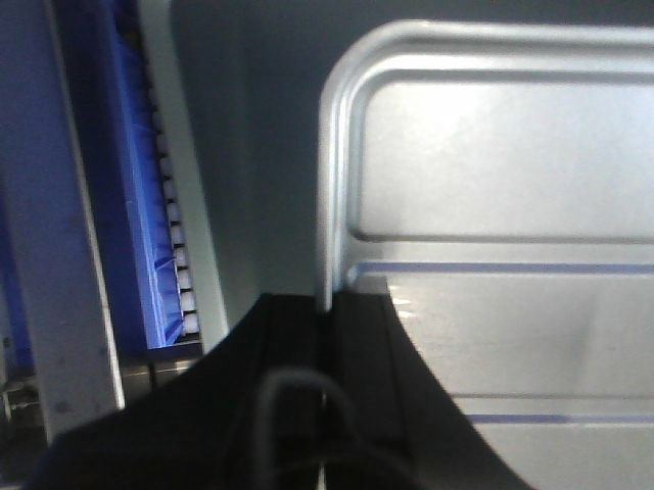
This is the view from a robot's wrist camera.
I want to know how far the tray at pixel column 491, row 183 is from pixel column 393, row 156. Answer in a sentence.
The actual distance between the tray at pixel column 491, row 183 and pixel column 393, row 156 is close to 1.0 inches.

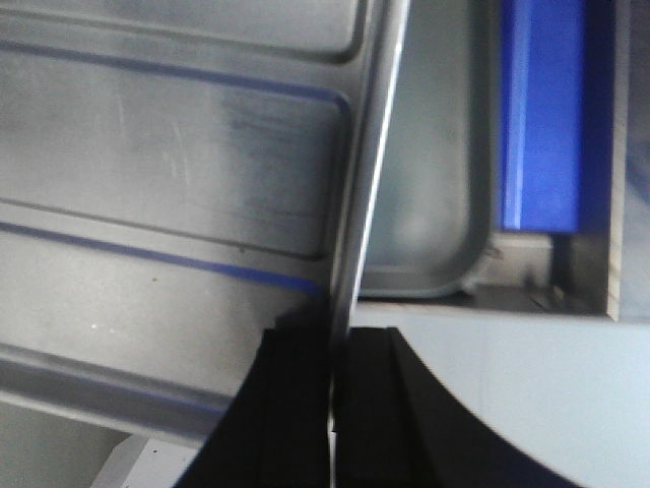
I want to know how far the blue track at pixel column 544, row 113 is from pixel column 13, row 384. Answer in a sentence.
The actual distance between the blue track at pixel column 544, row 113 and pixel column 13, row 384 is close to 8.1 inches.

